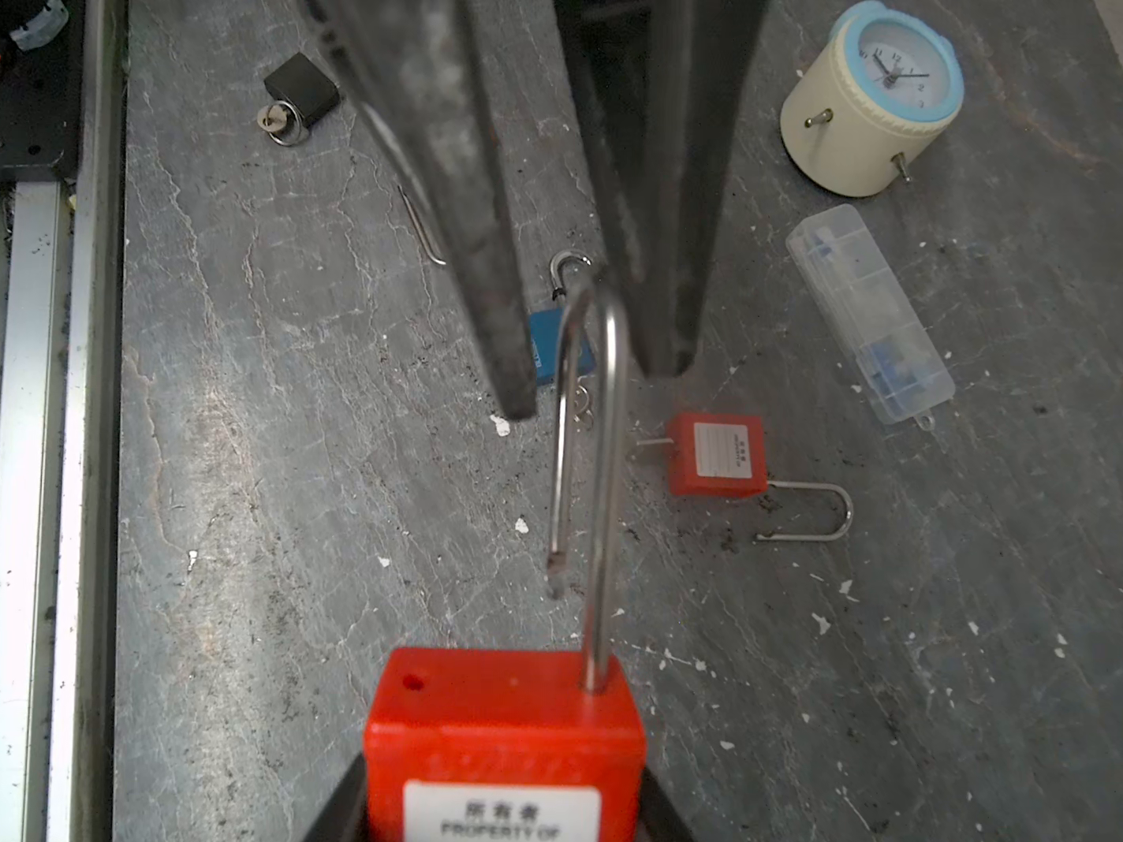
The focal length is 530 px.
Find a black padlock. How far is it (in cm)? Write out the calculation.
Position in the image: (303, 89)
Edge pixels: (267, 76), (315, 124)
Size in the image = sqrt((315 - 267)^2 + (124 - 76)^2) = 68 px
Real size ≈ 3.8 cm
Depth = focal length * real size / size in the image = 530 * 3.8 / 68 = 29.6 cm
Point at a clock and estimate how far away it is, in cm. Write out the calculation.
Position in the image: (872, 99)
Edge pixels: (811, 65), (931, 143)
Size in the image = sqrt((931 - 811)^2 + (143 - 65)^2) = 143 px
Real size ≈ 8.0 cm
Depth = focal length * real size / size in the image = 530 * 8.0 / 143 = 29.7 cm
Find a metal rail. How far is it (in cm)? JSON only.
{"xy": [19, 491], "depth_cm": 25.6}
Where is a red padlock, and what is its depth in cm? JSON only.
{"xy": [504, 738], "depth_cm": 7.2}
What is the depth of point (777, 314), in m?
0.32
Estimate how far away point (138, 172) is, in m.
0.30
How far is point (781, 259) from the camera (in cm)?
33.3
